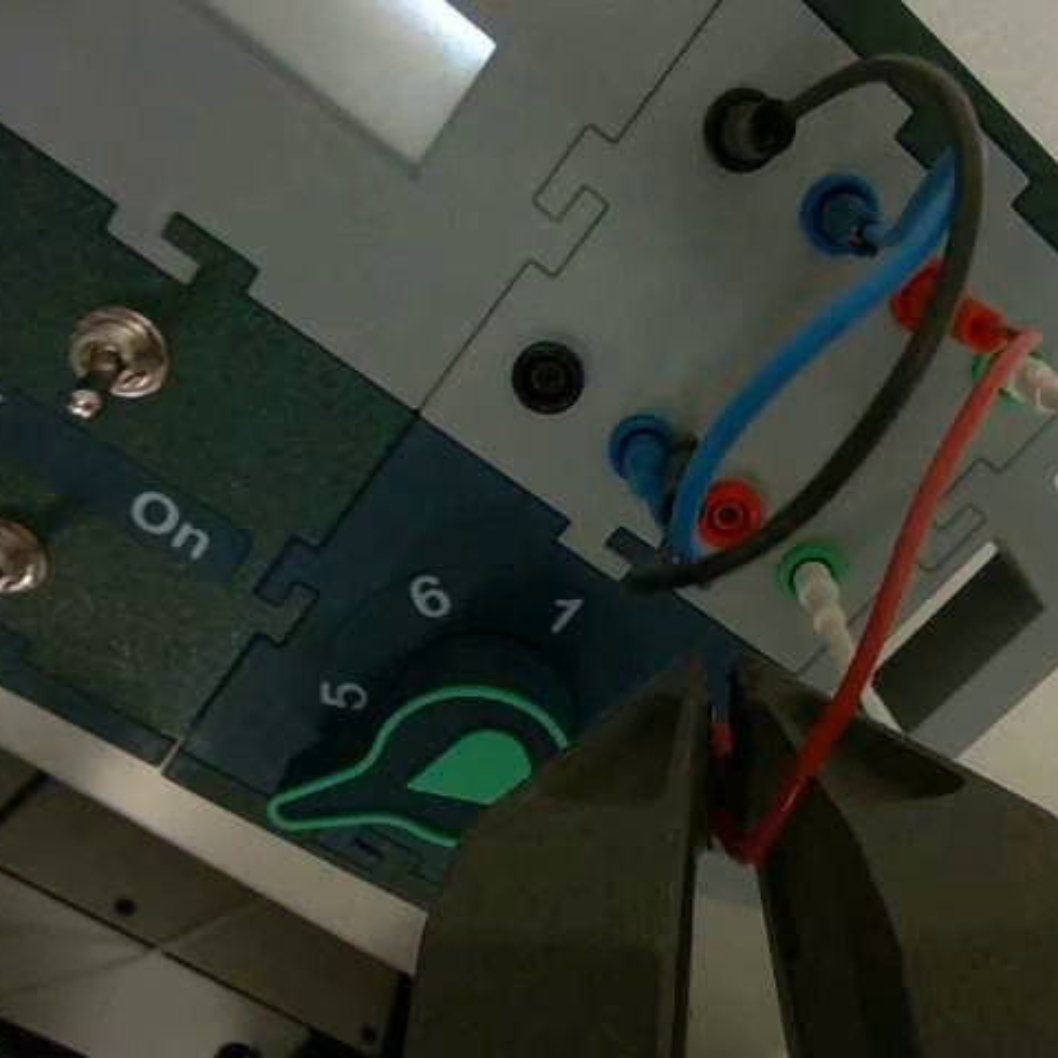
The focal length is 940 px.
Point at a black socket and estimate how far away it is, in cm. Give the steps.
Position in the image: (545, 373)
Edge pixels: (512, 378), (583, 378)
Size in the image = 583 - 512 = 71 px
True size: about 1.3 cm
Depth = focal length * true size / size in the image = 940 * 1.3 / 71 = 17.2 cm
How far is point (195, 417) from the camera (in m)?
0.179
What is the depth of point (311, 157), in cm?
16.1
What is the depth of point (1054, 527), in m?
0.197
